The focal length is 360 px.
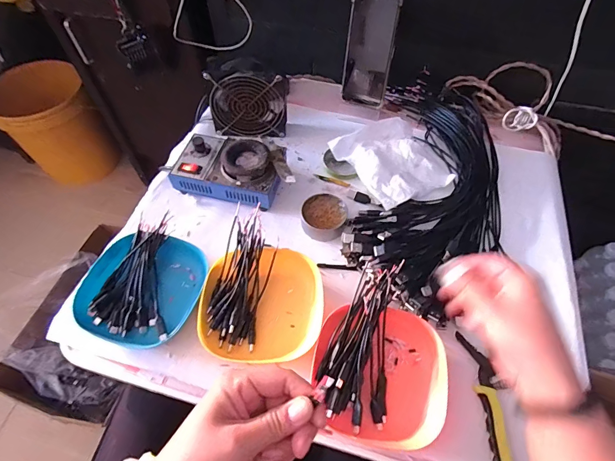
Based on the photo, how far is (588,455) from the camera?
0.815 ft

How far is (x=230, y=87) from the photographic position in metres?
0.543

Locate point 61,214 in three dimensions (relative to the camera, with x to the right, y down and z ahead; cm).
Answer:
(-80.9, -5.3, 119.0)

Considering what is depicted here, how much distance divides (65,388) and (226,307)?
500 mm

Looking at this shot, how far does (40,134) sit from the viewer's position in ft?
3.518

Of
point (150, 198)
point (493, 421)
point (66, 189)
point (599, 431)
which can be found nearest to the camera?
point (599, 431)

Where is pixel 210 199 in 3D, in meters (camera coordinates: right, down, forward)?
(-0.145, -0.046, 0.538)

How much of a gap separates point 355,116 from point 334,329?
39.5 centimetres

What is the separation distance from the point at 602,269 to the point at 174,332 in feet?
2.997

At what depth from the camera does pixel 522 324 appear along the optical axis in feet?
0.950

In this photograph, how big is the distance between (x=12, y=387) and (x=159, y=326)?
500 mm

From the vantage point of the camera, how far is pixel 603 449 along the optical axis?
0.244m

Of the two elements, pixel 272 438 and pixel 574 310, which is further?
pixel 574 310

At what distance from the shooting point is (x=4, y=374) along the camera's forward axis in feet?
2.188

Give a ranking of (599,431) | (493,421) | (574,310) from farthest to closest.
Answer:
(574,310) → (493,421) → (599,431)

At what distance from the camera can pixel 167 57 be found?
0.773 m

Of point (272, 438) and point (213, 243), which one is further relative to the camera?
point (213, 243)

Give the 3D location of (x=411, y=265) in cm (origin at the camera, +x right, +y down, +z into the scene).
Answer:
(13.2, 4.5, 46.0)

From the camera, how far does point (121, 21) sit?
68.8 centimetres

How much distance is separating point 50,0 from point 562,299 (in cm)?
107.7

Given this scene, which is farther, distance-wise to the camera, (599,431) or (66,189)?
(66,189)

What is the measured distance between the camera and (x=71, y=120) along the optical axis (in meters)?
1.073

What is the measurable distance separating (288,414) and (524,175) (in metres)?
0.513
